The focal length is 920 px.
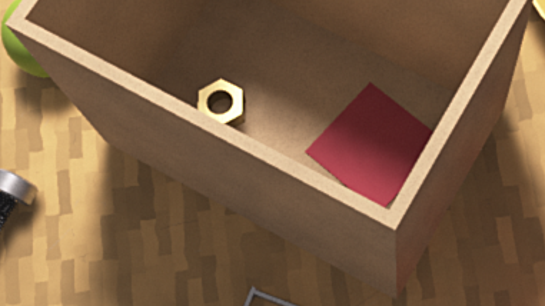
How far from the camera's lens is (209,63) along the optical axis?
33.94 inches

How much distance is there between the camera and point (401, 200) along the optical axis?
567 mm

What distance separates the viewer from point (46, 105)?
0.872 metres

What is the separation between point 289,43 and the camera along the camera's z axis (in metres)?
0.859

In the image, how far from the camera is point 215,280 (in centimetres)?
79.2
